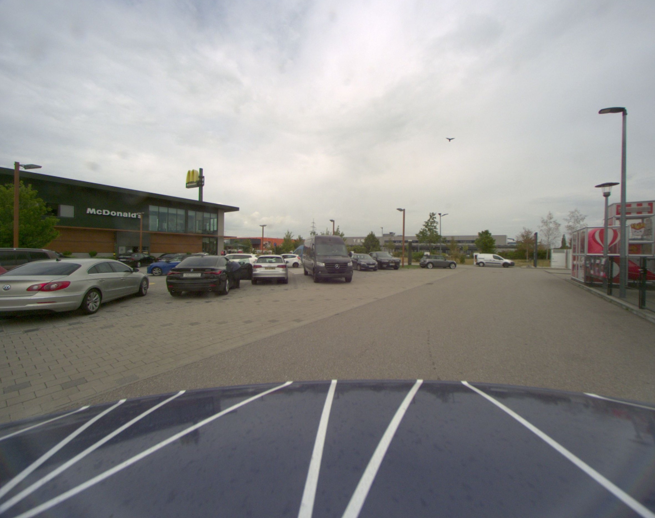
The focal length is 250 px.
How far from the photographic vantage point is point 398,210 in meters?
25.0

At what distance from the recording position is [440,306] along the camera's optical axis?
309 inches

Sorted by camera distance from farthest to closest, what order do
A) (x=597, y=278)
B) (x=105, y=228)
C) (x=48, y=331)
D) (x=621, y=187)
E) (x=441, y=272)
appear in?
(x=105, y=228)
(x=441, y=272)
(x=597, y=278)
(x=621, y=187)
(x=48, y=331)

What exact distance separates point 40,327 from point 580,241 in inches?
764

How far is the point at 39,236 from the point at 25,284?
42.3 ft

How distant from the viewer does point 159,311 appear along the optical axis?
294 inches

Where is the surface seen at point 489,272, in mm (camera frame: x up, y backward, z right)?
(-1134, -21514, 14105)

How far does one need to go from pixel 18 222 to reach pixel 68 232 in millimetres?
22865

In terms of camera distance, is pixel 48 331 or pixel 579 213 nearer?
pixel 48 331

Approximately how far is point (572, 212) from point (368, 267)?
45021 mm

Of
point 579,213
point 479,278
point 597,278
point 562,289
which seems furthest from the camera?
point 579,213

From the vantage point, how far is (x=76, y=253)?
30.7m

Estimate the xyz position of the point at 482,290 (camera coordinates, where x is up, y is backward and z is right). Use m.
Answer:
(-1.37, -10.94, 6.83)

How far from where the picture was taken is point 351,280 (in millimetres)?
13284

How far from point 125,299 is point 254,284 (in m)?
4.96

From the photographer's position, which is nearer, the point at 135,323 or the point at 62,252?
the point at 135,323

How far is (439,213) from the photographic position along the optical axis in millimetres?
28389

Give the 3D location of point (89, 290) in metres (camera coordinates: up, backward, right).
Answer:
(-0.77, -6.50, -5.89)

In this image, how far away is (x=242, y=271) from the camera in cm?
1105

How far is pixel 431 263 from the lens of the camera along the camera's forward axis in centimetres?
2580

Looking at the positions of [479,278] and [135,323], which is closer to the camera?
[135,323]

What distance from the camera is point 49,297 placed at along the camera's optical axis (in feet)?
18.5

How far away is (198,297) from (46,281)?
13.7ft
